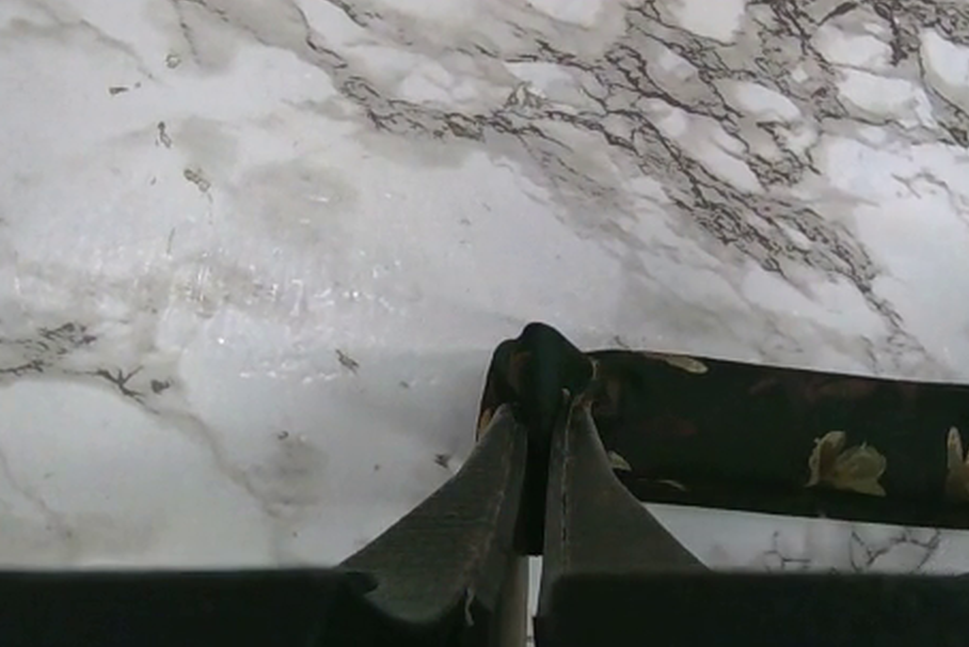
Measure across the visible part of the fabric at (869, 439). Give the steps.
Actual span: about 3.8 cm
Endpoints: (860, 519), (876, 381)
Apparent span = sqrt((876 - 860)^2 + (519 - 381)^2) = 139 px
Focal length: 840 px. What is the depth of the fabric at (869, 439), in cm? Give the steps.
Depth = focal length * actual span / apparent span = 840 * 3.8 / 139 = 23.0 cm
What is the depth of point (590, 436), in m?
0.128
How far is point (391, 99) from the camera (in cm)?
20.8
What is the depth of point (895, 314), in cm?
24.7
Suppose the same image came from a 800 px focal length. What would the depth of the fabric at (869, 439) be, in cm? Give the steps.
Depth = focal length * actual span / apparent span = 800 * 3.8 / 139 = 21.9 cm
